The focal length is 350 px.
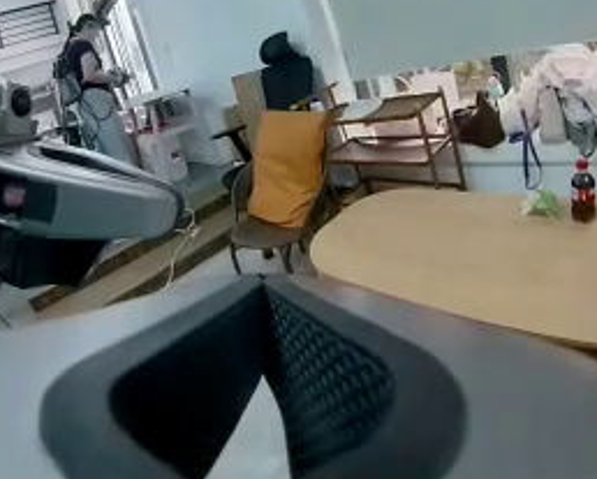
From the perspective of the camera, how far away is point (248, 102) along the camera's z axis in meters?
2.437

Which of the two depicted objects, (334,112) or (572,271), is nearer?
(572,271)

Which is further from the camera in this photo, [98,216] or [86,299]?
[86,299]

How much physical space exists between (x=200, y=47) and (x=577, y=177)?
2.822 m

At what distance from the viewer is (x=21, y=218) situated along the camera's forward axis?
0.135m

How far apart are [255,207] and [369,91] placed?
1.161 metres

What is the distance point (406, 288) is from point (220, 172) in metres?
2.346

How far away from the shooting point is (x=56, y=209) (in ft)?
0.443

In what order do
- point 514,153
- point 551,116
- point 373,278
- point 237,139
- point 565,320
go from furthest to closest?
point 237,139 > point 514,153 > point 551,116 > point 373,278 > point 565,320

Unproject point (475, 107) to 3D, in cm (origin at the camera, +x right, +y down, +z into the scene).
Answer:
(82.5, -54.9, 143.6)

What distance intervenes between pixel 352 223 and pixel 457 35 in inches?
44.21

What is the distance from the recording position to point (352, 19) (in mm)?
1753

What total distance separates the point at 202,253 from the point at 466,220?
5.223 feet

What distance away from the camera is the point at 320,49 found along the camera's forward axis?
1.829 metres

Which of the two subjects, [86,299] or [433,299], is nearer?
[433,299]

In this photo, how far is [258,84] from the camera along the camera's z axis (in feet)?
7.433

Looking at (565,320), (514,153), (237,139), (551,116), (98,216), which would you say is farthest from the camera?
(237,139)

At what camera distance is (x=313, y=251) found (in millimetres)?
1114

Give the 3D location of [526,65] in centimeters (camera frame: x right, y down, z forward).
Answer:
(110.6, -72.7, 136.0)

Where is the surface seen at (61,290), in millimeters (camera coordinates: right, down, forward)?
(-1391, 392, 1927)

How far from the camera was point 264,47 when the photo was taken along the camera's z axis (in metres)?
1.918

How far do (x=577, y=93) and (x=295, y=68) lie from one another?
1.439 m

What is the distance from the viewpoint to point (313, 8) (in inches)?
67.95
